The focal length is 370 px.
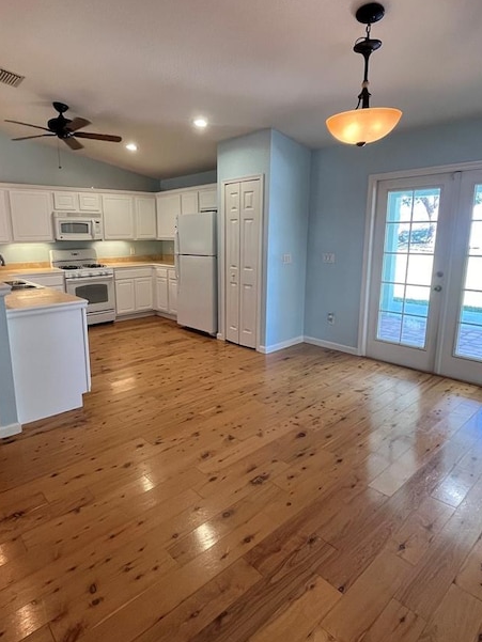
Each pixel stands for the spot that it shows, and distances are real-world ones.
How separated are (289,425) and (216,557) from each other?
1277 millimetres

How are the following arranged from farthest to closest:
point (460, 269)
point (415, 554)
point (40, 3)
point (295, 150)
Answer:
point (295, 150), point (460, 269), point (40, 3), point (415, 554)

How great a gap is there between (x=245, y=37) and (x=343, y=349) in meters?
3.41

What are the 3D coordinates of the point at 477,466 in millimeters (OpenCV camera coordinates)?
(1448, 893, 2494)

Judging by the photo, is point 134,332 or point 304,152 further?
point 134,332

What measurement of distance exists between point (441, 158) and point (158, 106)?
9.23 ft

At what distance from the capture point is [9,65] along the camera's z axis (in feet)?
9.65

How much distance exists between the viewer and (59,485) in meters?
2.08

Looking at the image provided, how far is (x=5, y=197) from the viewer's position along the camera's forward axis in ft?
15.1

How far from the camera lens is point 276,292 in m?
4.48

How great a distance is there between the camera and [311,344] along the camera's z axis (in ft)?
16.2

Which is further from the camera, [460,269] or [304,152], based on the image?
[304,152]

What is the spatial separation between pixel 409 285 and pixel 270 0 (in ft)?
9.65

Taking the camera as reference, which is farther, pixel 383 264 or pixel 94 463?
pixel 383 264

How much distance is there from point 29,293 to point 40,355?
2.47 feet

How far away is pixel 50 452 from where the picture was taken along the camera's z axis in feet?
7.83

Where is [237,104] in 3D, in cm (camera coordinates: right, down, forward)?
(-5, -209, 343)

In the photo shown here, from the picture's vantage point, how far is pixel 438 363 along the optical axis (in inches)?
156

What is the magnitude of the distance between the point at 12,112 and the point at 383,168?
4.35 meters

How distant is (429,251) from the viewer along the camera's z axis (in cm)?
386

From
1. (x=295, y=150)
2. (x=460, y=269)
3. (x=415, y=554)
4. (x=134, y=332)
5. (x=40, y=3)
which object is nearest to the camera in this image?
(x=415, y=554)

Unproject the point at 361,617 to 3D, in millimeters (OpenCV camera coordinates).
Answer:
(447, 1129, 1509)

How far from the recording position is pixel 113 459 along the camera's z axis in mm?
2348
